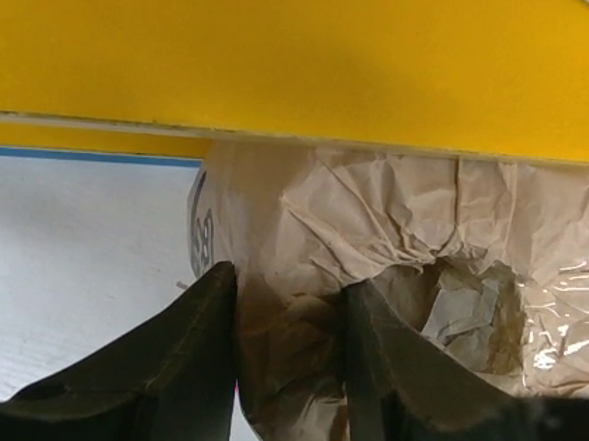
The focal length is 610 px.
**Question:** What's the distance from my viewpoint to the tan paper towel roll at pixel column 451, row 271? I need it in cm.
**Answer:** Maybe 14.5 cm.

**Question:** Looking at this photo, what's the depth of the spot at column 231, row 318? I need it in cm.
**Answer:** It's about 12.6 cm away.

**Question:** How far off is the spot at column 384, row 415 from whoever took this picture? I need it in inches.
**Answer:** The camera is 2.6 in from the spot at column 384, row 415.

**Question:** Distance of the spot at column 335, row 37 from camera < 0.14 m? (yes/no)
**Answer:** yes

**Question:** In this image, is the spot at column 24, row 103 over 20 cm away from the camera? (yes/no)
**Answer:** no

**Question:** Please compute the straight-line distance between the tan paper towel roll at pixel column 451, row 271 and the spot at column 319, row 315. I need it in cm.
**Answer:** Around 3.9 cm, point to point.

